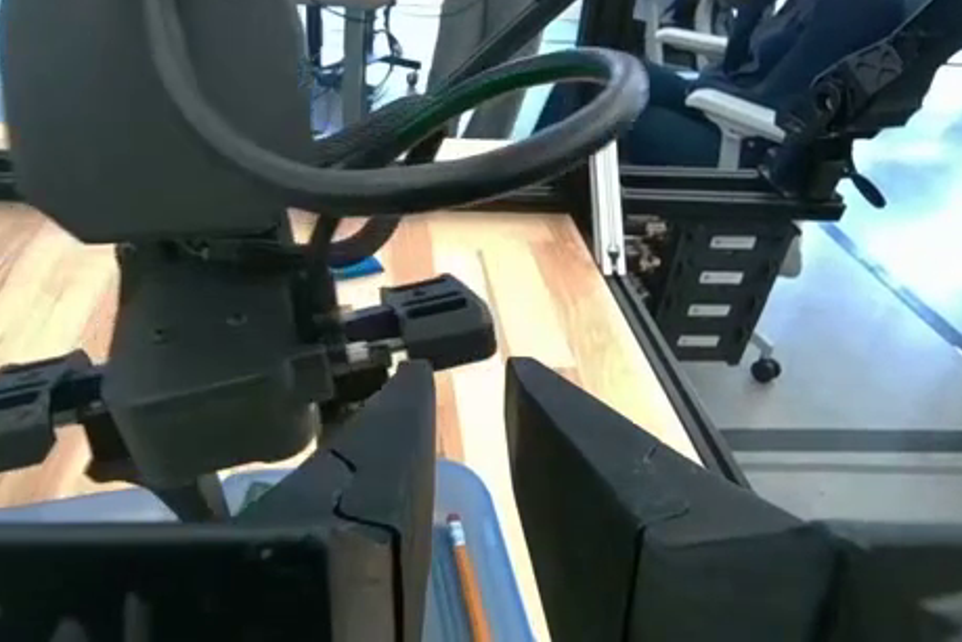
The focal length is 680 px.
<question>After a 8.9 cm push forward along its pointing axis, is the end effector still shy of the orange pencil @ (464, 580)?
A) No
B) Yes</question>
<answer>B</answer>
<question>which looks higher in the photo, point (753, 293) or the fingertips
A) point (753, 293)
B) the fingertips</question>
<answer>A</answer>
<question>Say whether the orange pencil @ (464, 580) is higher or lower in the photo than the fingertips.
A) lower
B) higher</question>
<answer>A</answer>
